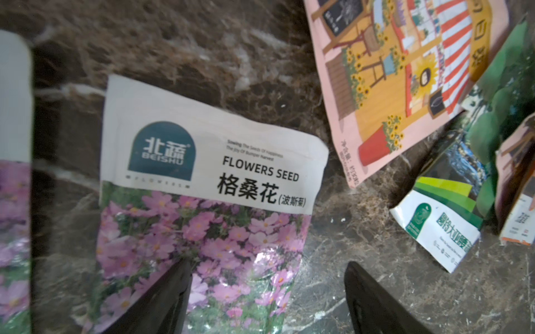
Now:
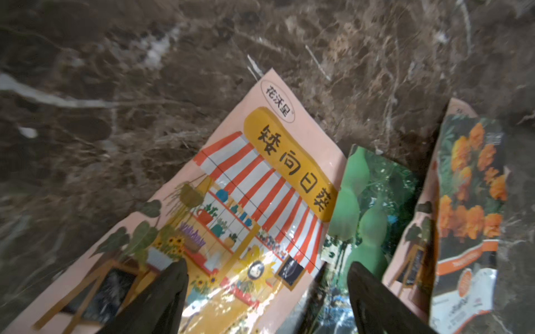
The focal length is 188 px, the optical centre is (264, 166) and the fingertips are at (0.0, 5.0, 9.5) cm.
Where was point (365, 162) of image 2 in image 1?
[524, 39]
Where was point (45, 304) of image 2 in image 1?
out of view
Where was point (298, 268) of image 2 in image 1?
[442, 105]
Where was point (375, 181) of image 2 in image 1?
[521, 63]
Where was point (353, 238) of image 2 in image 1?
[488, 102]
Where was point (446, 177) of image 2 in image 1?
out of view
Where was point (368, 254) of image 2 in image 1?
[490, 126]
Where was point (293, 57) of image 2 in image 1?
out of view
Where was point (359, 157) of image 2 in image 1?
[521, 32]
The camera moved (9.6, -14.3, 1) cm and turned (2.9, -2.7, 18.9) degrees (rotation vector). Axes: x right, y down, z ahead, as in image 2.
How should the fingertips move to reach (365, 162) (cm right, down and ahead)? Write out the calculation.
In image 1: (524, 39)
Lens distortion: small
Corrected for the turn = (524, 39) rotated by (-2.9, 2.7, -18.9) degrees = (483, -34)
Parallax in y = -34 − 162 = -196 px
Pixels from centre = -34 − 166 = -200 px
Depth = (focal length × move down − pixels from centre × move ahead) ÷ parallax = (188 × (-14.3) − (-200) × 1) ÷ (-196) = (-2688.4 − (-200)) ÷ (-196) = -2488.4 ÷ (-196) = 12.7 cm
Right of the camera = (x − centre x) × depth ÷ focal length = (365 − 264) × 12.7 ÷ 188 = 6.8 cm
Down from the camera = (y − centre y) × depth ÷ focal length = (162 − 166) × 12.7 ÷ 188 = -0.3 cm
From the fingertips = (right, down, depth) − fingertips = (6.8, -0.3, 12.7) − (0.0, 5.0, 9.5) = (6.8, -5.3, 3.2) cm
If I closed now, would that point be between the fingertips? no
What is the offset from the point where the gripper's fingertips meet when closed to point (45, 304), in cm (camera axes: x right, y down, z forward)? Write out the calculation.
In image 1: out of view, so can't triangulate
Estimated depth ≈ 8.3 cm
Right of the camera ≈ -9.8 cm
Down from the camera ≈ 5.8 cm
From the fingertips = (right, down, depth) − fingertips = (-9.8, 5.8, 8.3) − (0.0, 5.0, 9.5) = (-9.8, 0.8, -1.2) cm
If I closed now, would that point be between the fingertips? no
